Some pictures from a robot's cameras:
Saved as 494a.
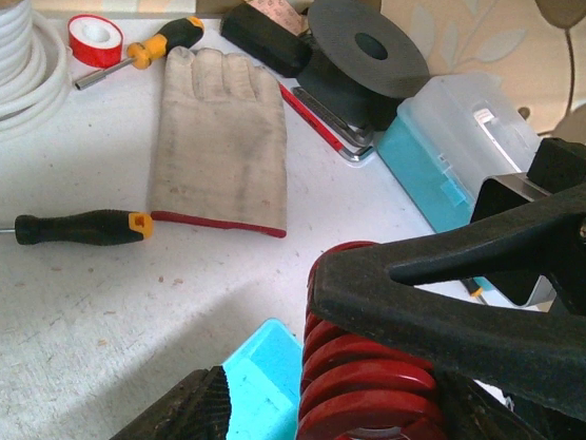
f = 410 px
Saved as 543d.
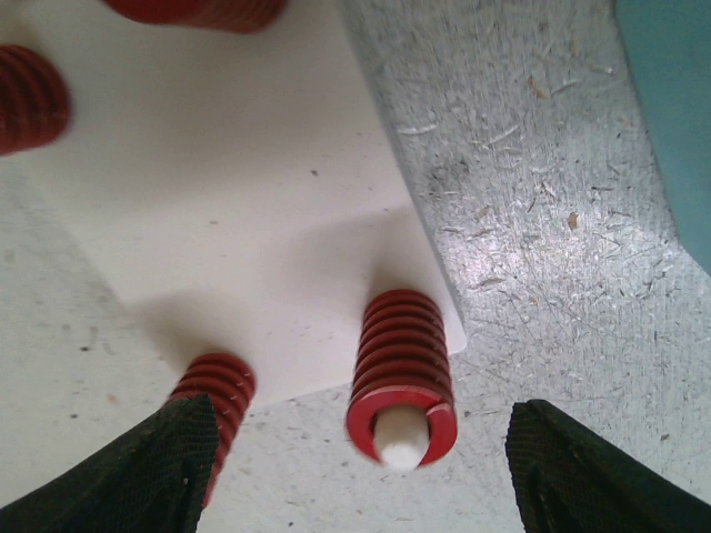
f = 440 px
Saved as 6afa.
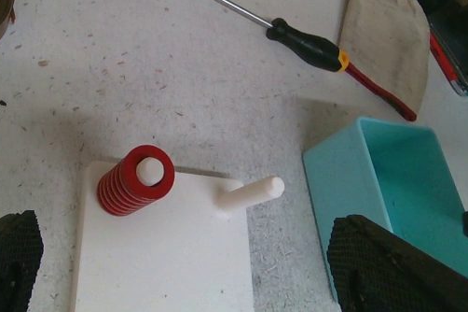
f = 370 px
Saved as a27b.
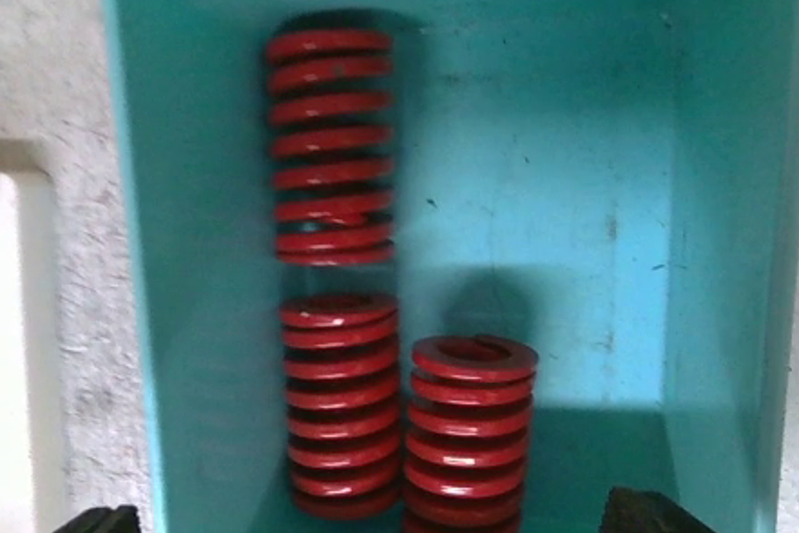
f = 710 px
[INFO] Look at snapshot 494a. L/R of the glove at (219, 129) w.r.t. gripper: Left
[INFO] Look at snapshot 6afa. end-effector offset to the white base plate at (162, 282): 1.6cm to the left; 11.9cm down; 8.1cm forward
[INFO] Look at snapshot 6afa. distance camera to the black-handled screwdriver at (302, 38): 38.3cm
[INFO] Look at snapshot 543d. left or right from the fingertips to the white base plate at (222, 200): Left
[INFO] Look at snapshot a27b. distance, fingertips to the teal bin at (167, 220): 6.9cm
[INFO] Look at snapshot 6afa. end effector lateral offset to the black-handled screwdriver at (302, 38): 11.8cm to the right
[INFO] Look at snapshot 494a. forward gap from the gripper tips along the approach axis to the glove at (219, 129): 37.7cm
